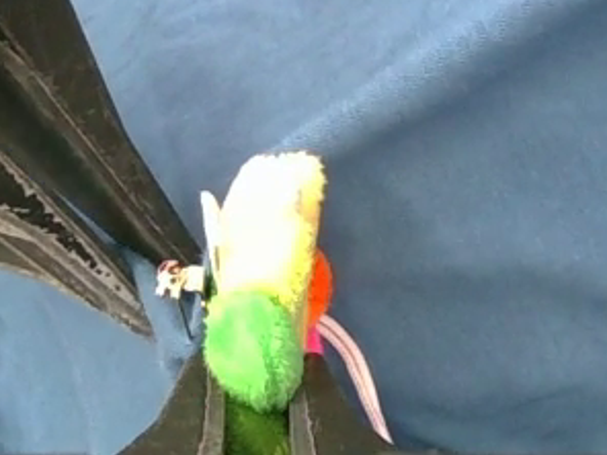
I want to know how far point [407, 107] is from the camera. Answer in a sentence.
Relative to the camera, point [407, 107] sits at a depth of 23.7 centimeters.
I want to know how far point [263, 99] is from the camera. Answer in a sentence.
Relative to the camera, point [263, 99] sits at a depth of 27.2 centimeters.
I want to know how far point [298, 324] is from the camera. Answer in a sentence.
Relative to the camera, point [298, 324] sits at a depth of 12.1 centimeters.
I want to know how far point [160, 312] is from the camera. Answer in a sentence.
Relative to the camera, point [160, 312] sits at a depth of 17.7 centimeters.
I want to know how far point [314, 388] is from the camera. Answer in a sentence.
Relative to the camera, point [314, 388] sits at a depth of 12.0 centimeters.
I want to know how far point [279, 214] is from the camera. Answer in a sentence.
Relative to the camera, point [279, 214] sits at a depth of 13.1 centimeters.
